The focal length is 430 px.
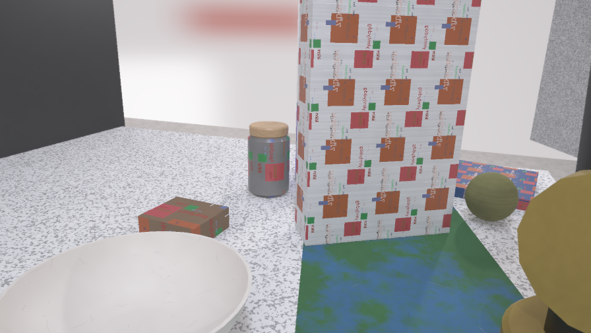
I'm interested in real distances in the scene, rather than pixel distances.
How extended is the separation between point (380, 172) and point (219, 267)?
8.55 inches

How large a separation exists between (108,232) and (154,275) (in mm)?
162

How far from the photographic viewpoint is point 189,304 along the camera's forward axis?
379 mm

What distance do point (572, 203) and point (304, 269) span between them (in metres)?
0.27

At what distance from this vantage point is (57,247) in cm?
48.7

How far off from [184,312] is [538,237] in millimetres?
282

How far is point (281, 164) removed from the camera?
0.64m

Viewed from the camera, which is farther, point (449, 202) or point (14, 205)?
point (14, 205)

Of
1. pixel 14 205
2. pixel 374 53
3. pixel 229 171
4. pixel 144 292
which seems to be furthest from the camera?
pixel 229 171

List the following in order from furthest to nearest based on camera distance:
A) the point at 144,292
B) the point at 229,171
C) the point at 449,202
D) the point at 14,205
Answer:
the point at 229,171, the point at 14,205, the point at 449,202, the point at 144,292

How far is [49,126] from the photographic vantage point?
0.91 meters

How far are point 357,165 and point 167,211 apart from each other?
0.24 metres

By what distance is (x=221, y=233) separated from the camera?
1.739 ft

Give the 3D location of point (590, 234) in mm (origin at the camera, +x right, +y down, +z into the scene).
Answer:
(169, 39, 244)

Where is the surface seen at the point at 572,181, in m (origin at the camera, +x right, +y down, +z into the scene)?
(0.161, 0.009, 0.247)

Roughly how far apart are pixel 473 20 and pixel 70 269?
0.47m

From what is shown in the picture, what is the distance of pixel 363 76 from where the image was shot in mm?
457

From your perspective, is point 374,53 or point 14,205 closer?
point 374,53

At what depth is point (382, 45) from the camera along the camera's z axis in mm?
452

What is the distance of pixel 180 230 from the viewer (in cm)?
48.5

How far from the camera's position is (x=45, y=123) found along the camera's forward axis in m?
0.90

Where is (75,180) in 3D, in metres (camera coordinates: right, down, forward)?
(-0.365, 0.024, 0.707)
